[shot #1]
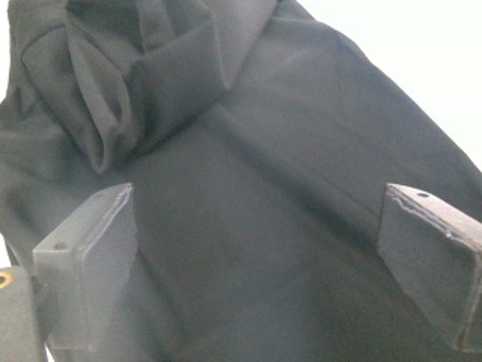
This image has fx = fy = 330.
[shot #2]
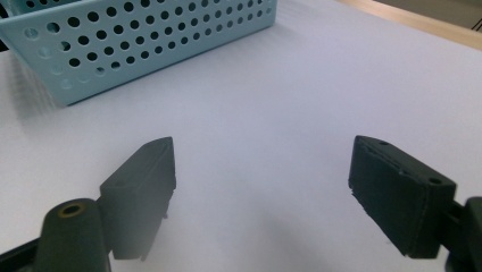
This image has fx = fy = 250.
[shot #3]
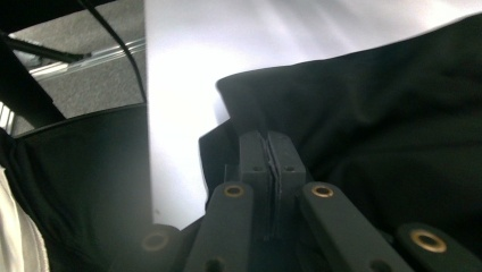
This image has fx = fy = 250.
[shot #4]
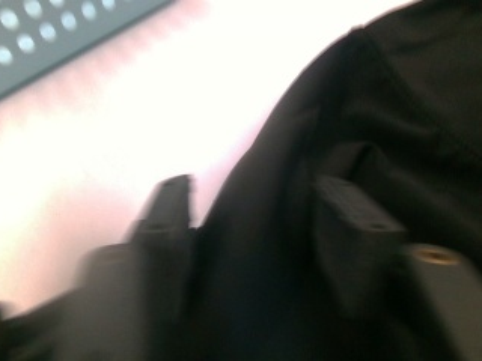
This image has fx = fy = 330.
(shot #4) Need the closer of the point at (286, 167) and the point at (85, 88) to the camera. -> That's the point at (286, 167).
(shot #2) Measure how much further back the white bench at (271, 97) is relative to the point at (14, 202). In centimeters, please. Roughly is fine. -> 6 cm farther.
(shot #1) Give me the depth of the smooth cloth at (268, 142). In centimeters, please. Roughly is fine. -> It's about 17 cm away.
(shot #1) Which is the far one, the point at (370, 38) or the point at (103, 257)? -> The point at (370, 38) is further.
